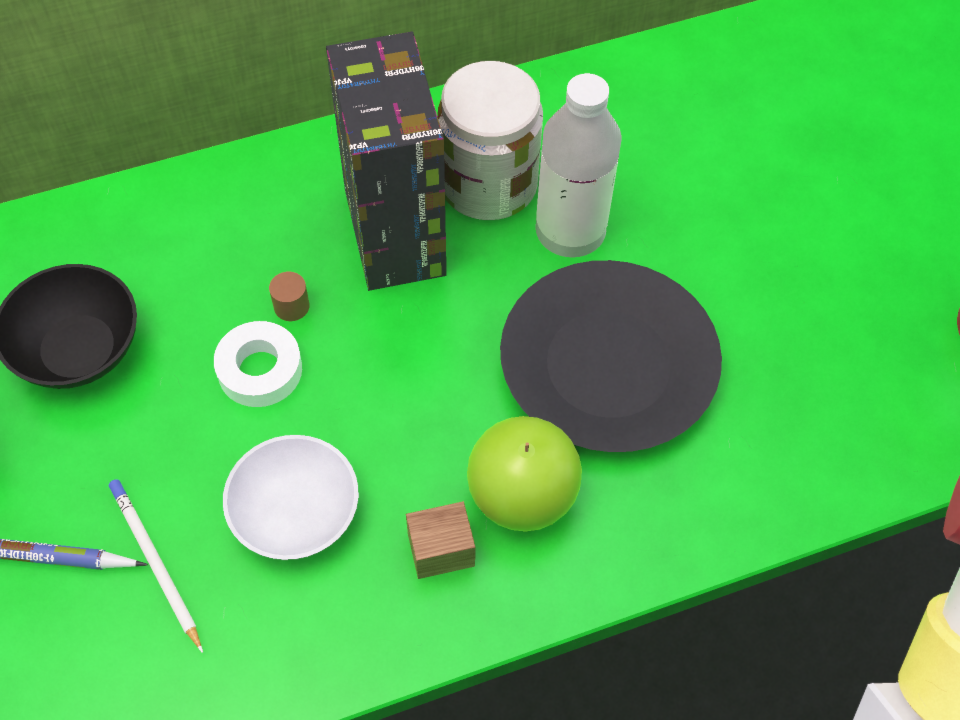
**Question:** Estimate how far from the lens the roll of tape is. Roughly is fine. Reply in plain English.
**Answer:** Measured from the camera, the roll of tape is 98 cm away.

**Question:** Check whether the width of the roll of tape is under 3.4 cm.
**Answer:** no

**Question:** Compared to 3 cm, is the block located at [441, 540] wider?
**Answer:** yes

